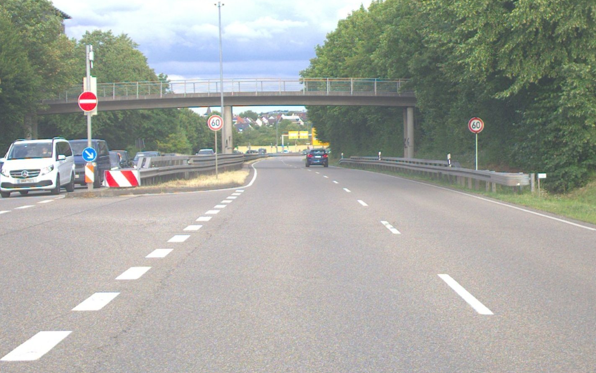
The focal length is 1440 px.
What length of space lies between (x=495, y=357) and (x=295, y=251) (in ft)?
33.3

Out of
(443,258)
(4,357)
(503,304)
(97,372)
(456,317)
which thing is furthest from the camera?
(443,258)

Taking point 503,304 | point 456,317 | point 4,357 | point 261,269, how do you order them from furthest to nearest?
point 261,269, point 503,304, point 456,317, point 4,357

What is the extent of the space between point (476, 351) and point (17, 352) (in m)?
3.41

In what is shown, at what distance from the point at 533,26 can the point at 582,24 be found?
63.5 inches

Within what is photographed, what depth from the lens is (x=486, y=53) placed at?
4694cm

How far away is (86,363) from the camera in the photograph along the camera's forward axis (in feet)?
32.8

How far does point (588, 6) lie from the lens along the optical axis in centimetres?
4546

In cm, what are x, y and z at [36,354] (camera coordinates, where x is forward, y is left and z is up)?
(1047, 190, -121)

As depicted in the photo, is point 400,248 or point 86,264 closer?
point 86,264

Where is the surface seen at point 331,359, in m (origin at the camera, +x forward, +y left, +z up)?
(10.22, -0.24, -1.22)

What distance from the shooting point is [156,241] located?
2250cm

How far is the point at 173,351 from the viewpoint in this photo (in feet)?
34.8

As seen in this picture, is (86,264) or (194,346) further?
(86,264)

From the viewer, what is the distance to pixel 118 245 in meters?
21.5

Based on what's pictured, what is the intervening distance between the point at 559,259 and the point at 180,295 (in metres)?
6.55

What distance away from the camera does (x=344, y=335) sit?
1161cm

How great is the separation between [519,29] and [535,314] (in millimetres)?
35372

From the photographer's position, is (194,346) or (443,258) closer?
(194,346)

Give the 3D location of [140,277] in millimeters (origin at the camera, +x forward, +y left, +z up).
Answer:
(16454, 1800, -1032)

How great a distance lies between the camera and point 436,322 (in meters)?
12.4

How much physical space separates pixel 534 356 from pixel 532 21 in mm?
36306

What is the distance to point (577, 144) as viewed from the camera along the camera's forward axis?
4830 cm
